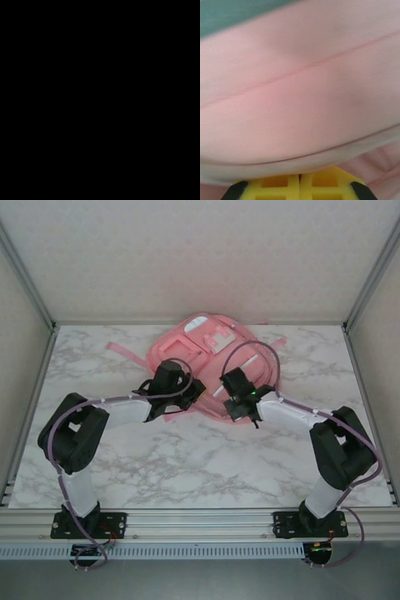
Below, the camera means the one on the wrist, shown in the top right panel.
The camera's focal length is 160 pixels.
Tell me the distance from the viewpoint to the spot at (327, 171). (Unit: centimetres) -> 7.2 centimetres.
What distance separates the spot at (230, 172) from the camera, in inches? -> 2.6 inches.
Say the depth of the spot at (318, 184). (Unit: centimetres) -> 7.2 centimetres.
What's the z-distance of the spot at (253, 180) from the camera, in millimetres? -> 64 millimetres.
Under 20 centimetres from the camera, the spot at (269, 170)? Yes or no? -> Yes.
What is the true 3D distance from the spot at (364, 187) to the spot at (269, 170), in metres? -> 0.038 metres.
